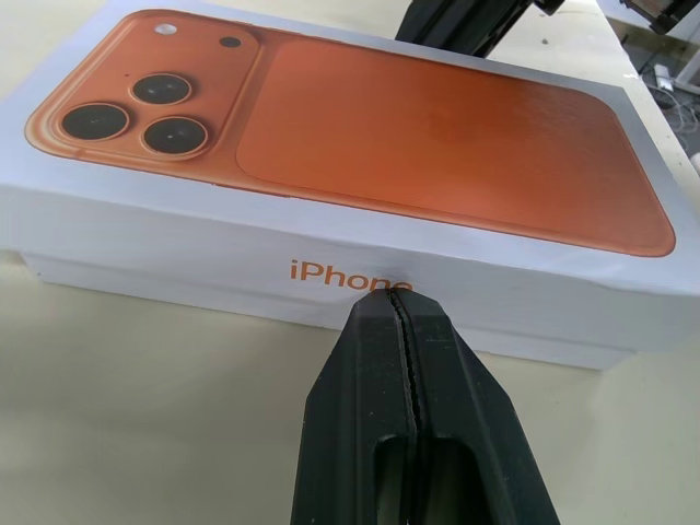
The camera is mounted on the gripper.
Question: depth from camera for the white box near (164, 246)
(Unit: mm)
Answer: 97 mm, roughly.

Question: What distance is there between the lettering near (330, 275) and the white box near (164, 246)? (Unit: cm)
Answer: I get 3.8 cm.

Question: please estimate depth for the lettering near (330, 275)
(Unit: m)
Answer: It's 0.099 m away.

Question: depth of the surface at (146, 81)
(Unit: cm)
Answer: The depth is 11.3 cm.

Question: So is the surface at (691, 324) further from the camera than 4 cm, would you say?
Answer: yep

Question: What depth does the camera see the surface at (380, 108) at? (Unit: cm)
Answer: Somewhere near 12.0 cm.

